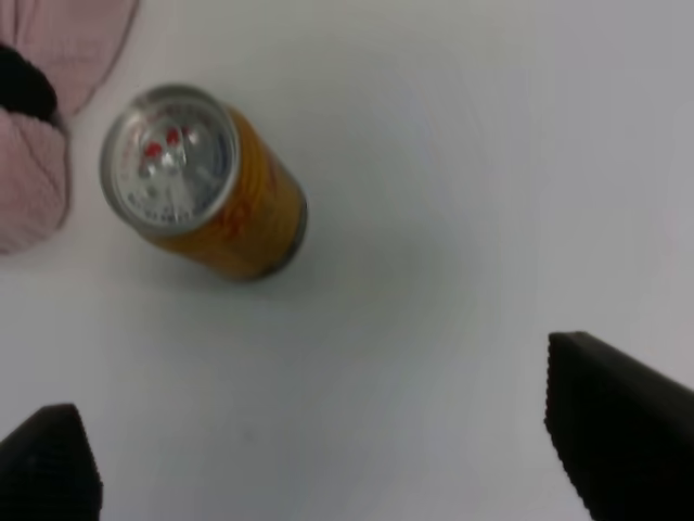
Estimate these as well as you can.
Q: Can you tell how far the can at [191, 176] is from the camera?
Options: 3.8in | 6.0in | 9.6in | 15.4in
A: 9.6in
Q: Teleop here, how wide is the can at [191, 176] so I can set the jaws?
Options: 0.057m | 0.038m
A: 0.057m
